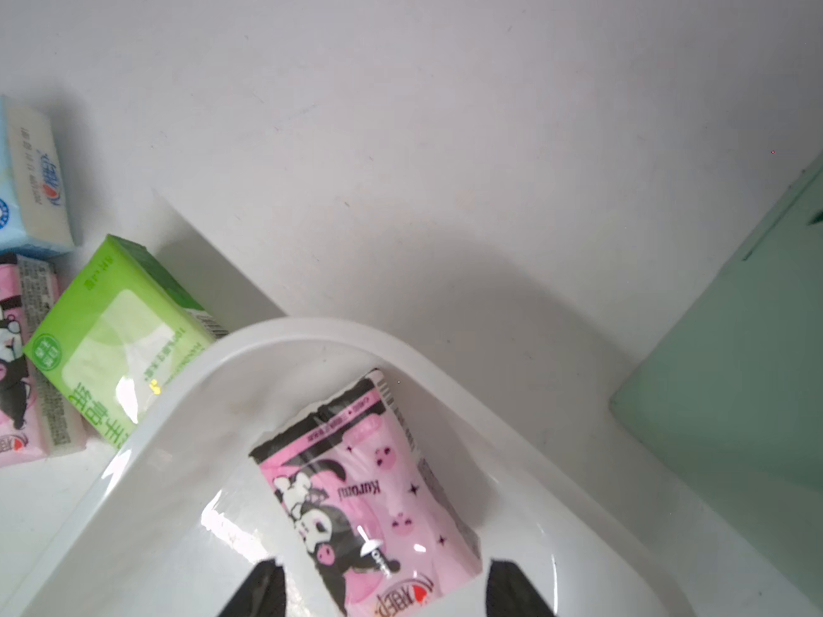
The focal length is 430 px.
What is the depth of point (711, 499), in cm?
15.3
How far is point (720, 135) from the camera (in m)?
0.162
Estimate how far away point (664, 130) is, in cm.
16.3
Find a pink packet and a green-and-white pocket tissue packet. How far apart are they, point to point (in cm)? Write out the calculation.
Pink packet: at (393, 549), depth ≈ 13.5 cm
Green-and-white pocket tissue packet: at (124, 331), depth ≈ 14.8 cm
Difference across the image ≈ 11.4 cm
Depth difference = 14.8 - 13.5 = 1.3 cm
Total distance = √(difference across the image² + depth difference²) = √(11.4² + 1.3²) = 11.5 cm
